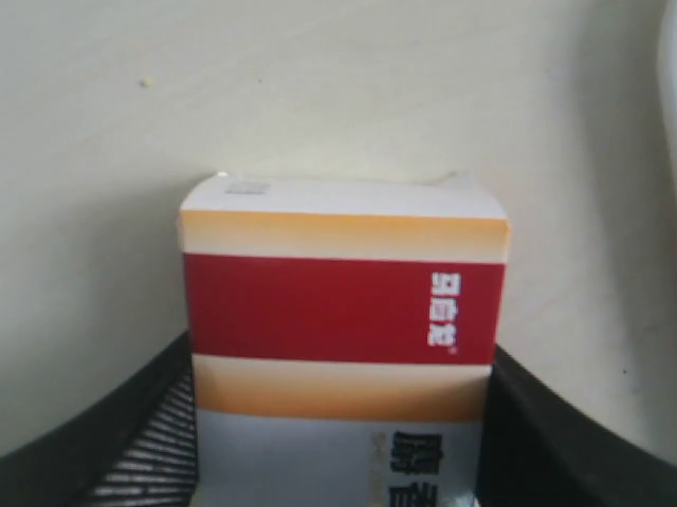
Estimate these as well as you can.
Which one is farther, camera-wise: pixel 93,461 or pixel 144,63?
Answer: pixel 144,63
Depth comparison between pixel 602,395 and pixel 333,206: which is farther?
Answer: pixel 602,395
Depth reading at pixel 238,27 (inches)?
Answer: 4.3
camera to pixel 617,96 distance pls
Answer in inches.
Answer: 4.4
